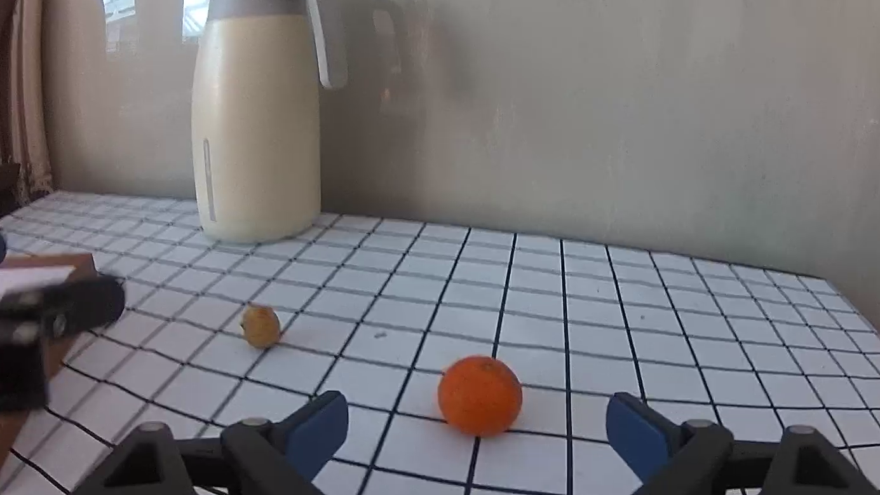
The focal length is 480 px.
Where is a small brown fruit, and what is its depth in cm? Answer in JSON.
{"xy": [261, 325], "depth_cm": 27.8}
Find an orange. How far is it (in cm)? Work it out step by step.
Location: (480, 395)
Edges: (441, 377), (517, 415)
Size in the image = sqrt((517 - 441)^2 + (415 - 377)^2) = 85 px
Real size: about 4.4 cm
Depth = focal length * real size / size in the image = 480 * 4.4 / 85 = 24.8 cm
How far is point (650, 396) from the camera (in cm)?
27.9
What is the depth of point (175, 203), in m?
0.522
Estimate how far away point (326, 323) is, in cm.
32.4
